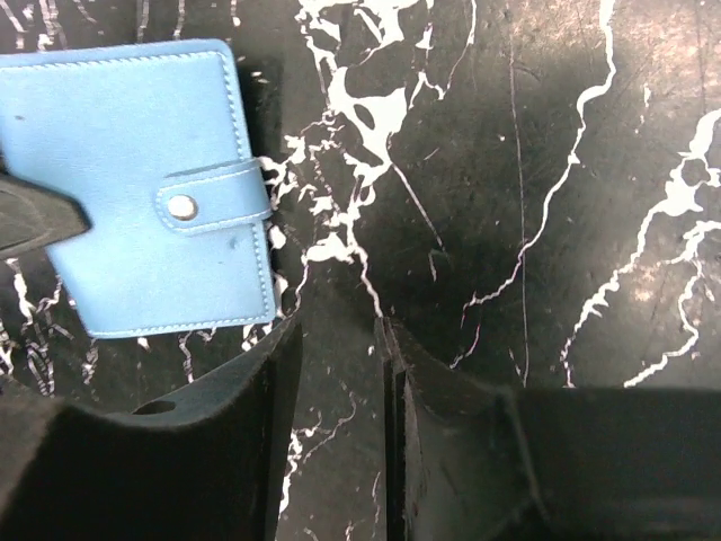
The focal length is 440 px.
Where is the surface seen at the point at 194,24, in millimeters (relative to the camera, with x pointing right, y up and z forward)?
(-59, 89, 156)

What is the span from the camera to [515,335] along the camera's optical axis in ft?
0.492

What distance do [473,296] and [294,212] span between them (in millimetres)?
73

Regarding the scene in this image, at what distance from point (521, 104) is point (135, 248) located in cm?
13.7

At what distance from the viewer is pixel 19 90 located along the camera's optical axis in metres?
0.132

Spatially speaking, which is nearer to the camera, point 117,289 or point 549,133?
point 549,133

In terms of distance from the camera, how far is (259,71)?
0.501 ft

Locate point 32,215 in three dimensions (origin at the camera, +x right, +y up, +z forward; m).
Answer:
(-0.112, 0.020, 0.149)

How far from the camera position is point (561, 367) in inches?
5.81

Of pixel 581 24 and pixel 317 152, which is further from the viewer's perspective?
pixel 317 152

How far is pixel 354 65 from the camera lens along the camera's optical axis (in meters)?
0.139

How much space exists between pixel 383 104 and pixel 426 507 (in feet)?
0.377

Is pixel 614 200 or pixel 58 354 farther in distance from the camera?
pixel 58 354

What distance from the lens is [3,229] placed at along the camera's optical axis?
0.148 meters

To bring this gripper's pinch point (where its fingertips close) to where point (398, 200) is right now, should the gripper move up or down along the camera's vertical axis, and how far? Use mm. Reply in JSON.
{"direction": "up", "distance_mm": 42}

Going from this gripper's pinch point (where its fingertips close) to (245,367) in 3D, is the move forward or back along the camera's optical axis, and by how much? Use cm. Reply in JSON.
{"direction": "back", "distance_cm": 5.1}

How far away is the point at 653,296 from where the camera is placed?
129 millimetres

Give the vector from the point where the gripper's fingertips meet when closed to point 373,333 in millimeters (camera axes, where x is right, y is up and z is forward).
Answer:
(13, -6, 23)

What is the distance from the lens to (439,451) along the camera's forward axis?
5.3cm

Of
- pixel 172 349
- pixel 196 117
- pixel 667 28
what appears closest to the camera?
pixel 667 28

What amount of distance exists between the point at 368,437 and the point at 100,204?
0.140 m

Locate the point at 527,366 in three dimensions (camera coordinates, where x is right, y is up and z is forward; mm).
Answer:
(57, -32, 152)

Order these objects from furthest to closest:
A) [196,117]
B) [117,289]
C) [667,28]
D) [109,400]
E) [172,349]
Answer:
[109,400] → [172,349] → [117,289] → [196,117] → [667,28]

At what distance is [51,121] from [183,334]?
11.3cm

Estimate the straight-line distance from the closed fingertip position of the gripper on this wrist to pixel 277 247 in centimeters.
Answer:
4.6

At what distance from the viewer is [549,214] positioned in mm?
132

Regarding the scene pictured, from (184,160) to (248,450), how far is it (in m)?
0.102
